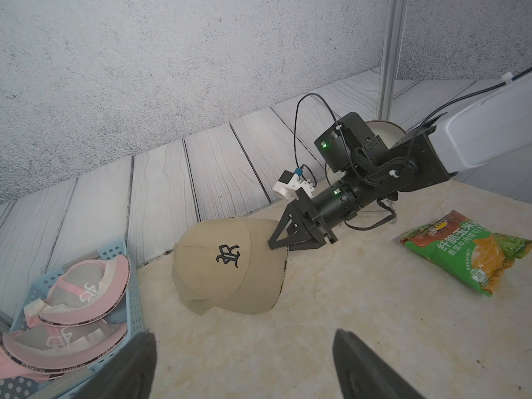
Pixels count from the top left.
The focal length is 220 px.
<question>How far apart are the fingertips and the tan fabric baseball cap @ (221, 266) (cm)? Leave out the unit.</question>
<answer>30.6</answer>
